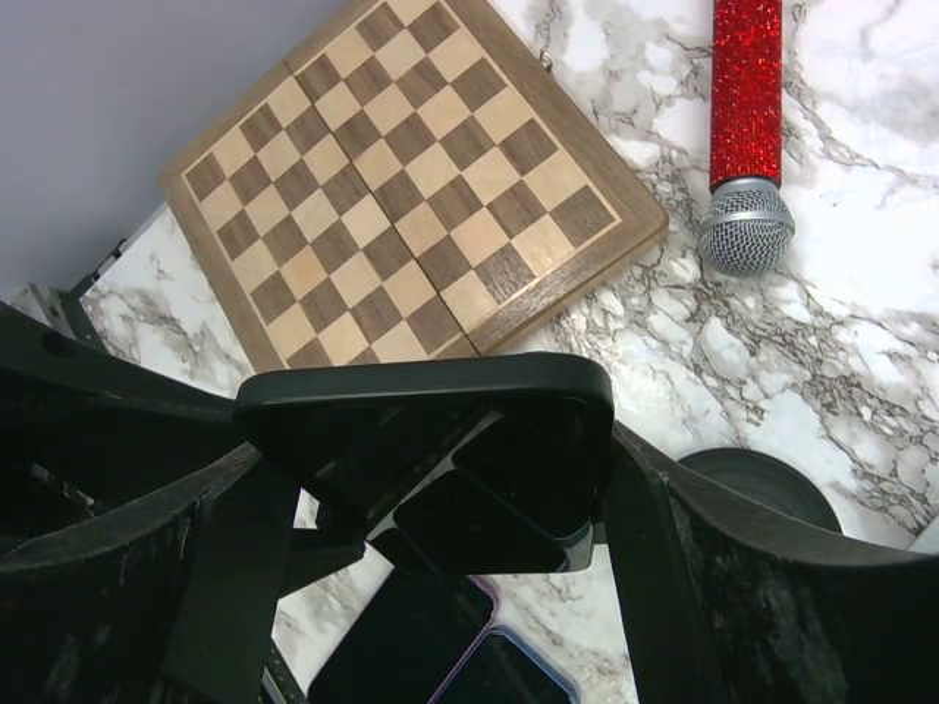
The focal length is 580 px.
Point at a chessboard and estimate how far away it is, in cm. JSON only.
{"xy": [405, 198], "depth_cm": 39.8}
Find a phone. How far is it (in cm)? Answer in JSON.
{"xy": [418, 627], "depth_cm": 37.3}
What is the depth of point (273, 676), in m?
0.41
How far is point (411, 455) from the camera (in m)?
0.12
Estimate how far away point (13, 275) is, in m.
0.50
